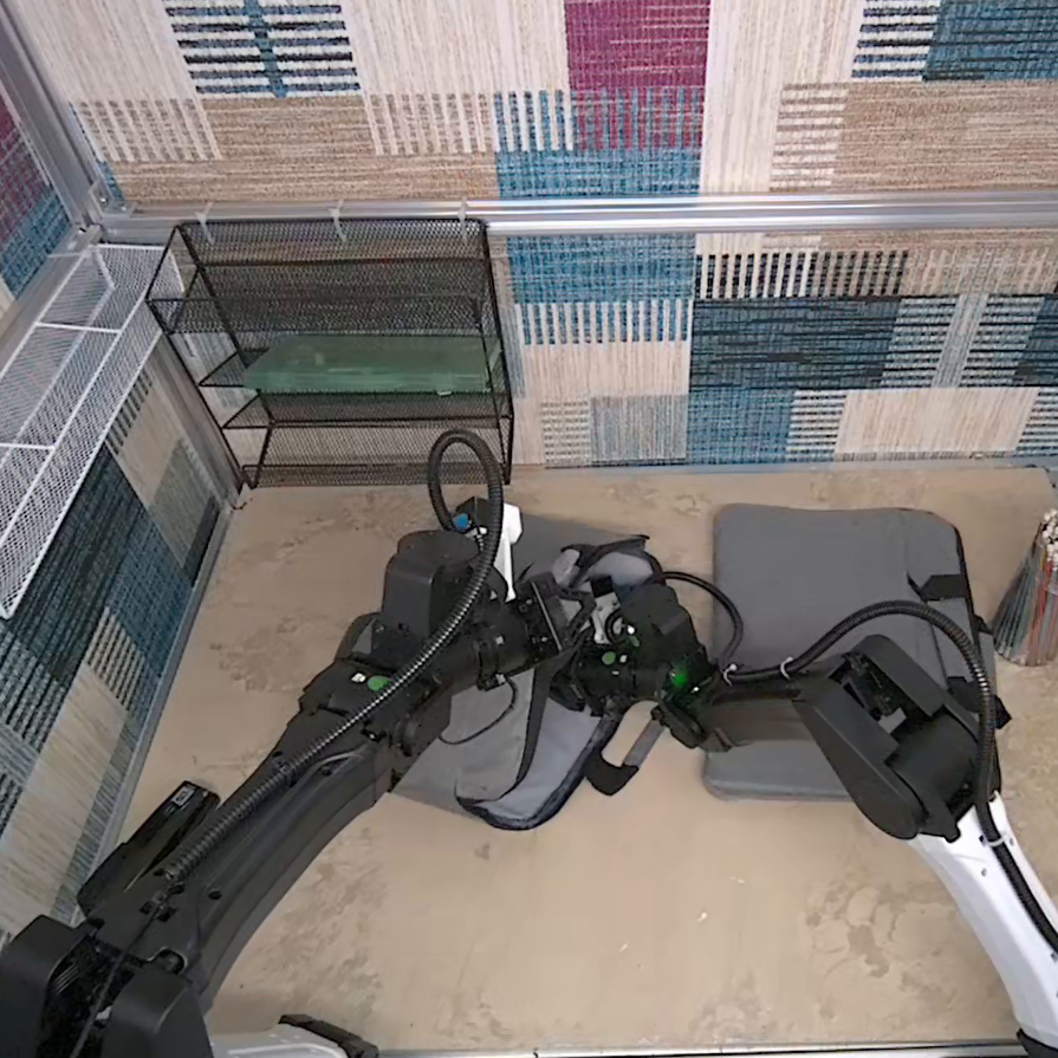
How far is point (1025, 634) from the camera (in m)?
1.005
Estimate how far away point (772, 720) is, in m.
0.752
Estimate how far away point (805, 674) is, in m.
0.724
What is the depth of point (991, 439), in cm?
125.3
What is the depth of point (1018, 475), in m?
1.233
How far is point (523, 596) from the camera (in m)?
0.713
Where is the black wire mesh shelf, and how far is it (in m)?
(317, 343), 1.033 m
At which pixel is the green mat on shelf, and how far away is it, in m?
(289, 364), 1.004 m
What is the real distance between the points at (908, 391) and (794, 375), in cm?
16.0
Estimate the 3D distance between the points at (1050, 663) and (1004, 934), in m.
0.464
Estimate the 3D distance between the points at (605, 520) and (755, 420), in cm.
24.7
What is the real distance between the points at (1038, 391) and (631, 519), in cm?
56.7
